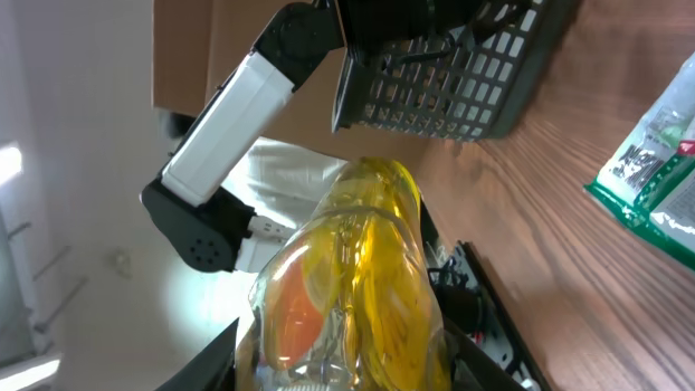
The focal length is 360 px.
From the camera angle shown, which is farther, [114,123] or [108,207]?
[108,207]

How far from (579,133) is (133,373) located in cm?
421.3

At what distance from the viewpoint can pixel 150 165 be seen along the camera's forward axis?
2.736 m

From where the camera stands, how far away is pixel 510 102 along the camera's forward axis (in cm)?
55.9

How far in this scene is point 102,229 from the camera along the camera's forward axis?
2.877 meters

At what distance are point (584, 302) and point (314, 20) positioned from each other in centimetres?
38.2

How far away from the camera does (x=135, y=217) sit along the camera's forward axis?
9.352 feet

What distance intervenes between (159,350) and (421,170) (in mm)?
3480

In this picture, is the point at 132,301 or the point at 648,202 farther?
the point at 132,301

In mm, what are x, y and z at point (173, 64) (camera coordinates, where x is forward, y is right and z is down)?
(907, -440, -332)

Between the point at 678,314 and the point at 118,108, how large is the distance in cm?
304.0

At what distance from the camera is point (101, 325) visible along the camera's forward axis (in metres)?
3.200

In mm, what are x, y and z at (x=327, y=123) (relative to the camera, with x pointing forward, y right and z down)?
(946, -51, -188)

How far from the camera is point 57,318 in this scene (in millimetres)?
3072

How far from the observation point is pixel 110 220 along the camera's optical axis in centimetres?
286.0

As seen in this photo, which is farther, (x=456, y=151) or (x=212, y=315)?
(x=212, y=315)

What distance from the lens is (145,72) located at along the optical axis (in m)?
2.489

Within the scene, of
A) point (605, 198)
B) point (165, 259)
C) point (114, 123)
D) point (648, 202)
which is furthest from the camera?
point (165, 259)

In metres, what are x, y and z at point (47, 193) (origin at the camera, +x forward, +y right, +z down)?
(2.696, -2.275, -0.012)

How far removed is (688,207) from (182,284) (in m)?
3.377

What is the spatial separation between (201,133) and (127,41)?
2622 mm

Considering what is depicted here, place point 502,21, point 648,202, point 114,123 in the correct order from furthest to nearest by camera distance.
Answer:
point 114,123
point 502,21
point 648,202

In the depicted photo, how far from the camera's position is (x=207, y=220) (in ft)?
1.298
